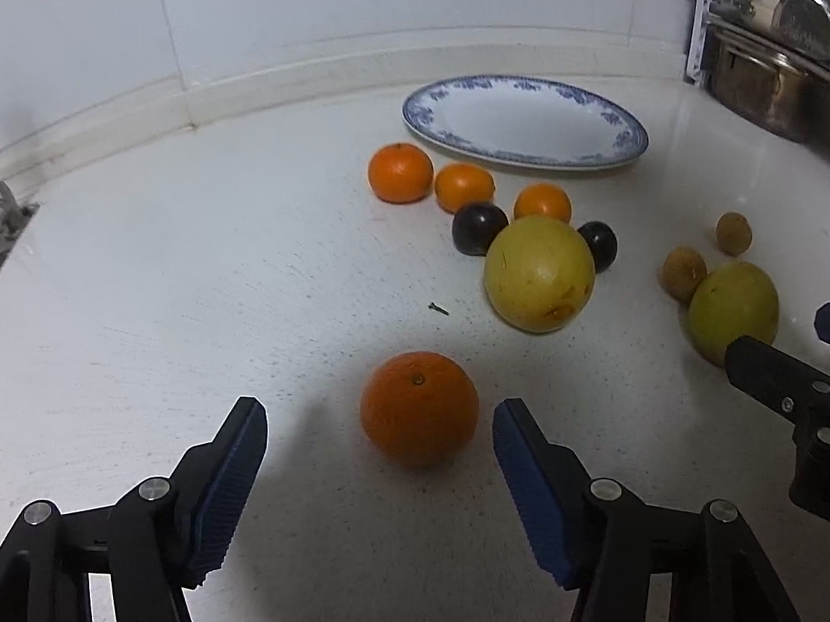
[request] Ignore everything else; how wide is the lone orange, in m? Digits only.
[reply] 0.038
[request] Camera-to-lone orange range, in m? Digits only.
[reply] 0.127
